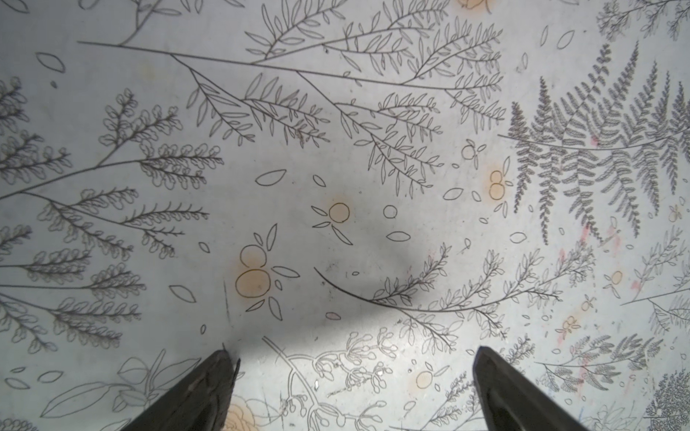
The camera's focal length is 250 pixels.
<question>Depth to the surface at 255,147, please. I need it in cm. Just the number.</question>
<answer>8.8</answer>
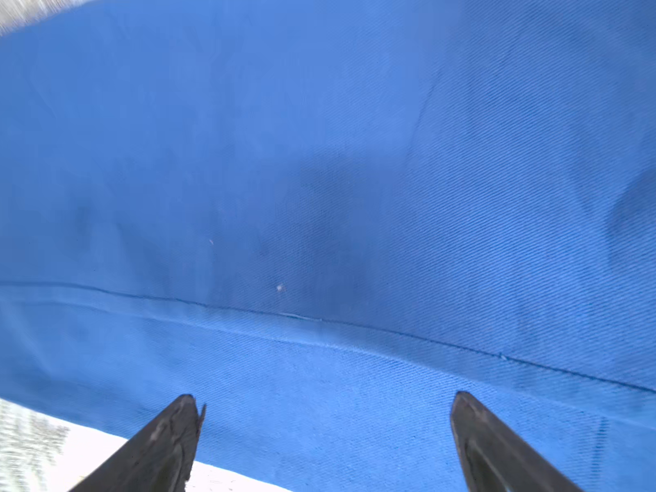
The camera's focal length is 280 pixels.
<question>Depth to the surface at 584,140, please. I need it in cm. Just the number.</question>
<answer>13.7</answer>
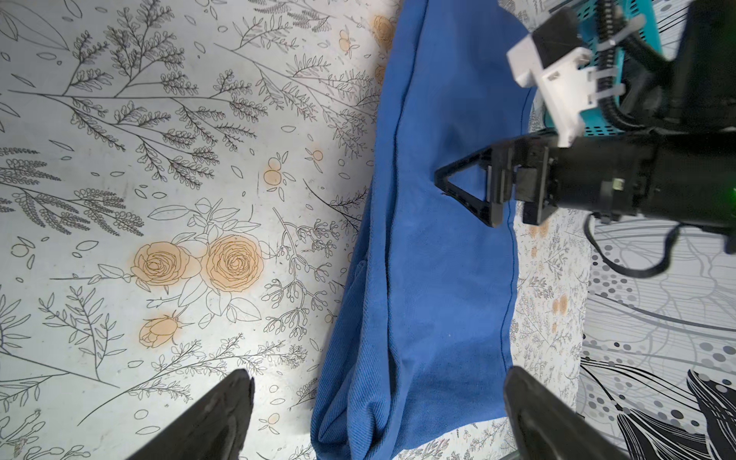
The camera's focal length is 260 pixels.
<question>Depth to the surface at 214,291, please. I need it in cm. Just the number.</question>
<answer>17.8</answer>
